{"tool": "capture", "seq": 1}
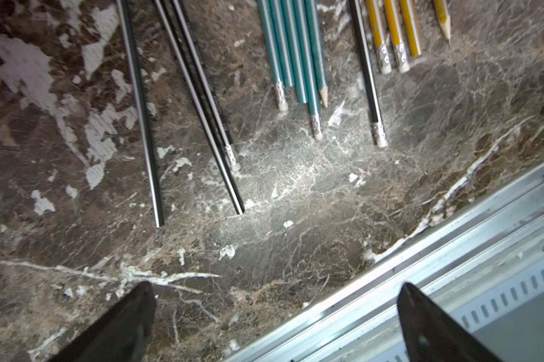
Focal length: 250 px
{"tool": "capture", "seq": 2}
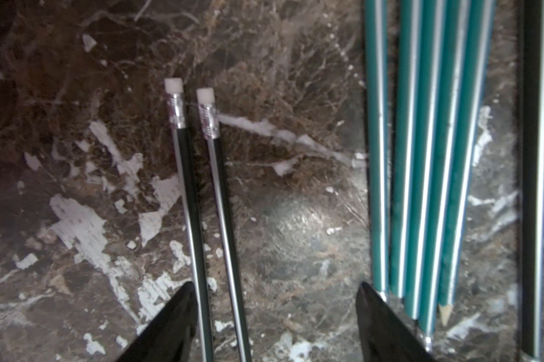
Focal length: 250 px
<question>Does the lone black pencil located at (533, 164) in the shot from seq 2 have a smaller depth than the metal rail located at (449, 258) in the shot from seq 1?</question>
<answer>Yes</answer>
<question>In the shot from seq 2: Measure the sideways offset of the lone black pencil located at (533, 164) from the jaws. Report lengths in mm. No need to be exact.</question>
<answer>102 mm to the right</answer>
